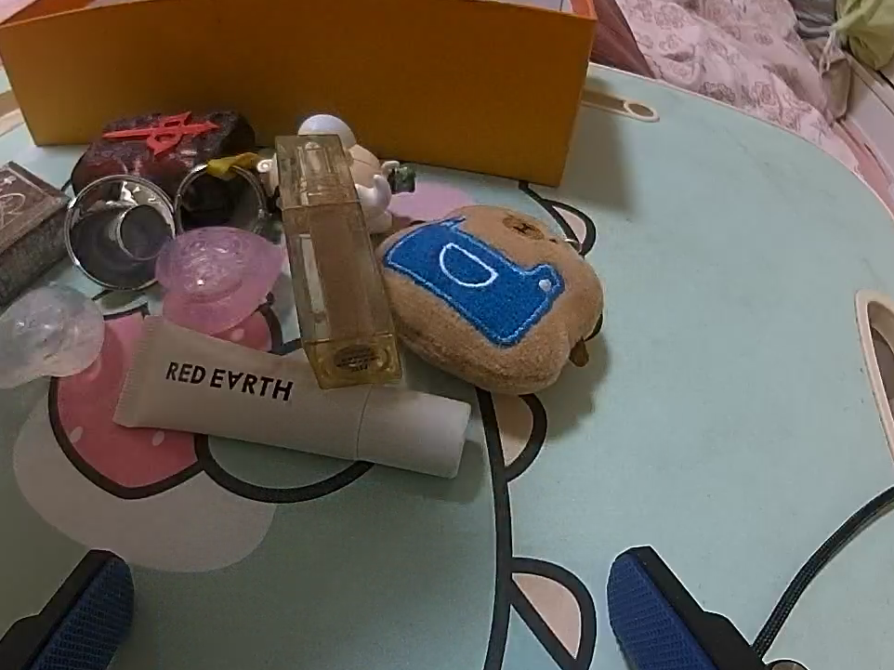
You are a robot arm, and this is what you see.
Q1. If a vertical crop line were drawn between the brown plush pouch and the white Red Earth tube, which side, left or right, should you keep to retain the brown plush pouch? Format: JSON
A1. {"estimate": "right"}

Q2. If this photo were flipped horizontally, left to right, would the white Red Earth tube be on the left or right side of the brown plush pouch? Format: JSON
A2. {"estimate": "right"}

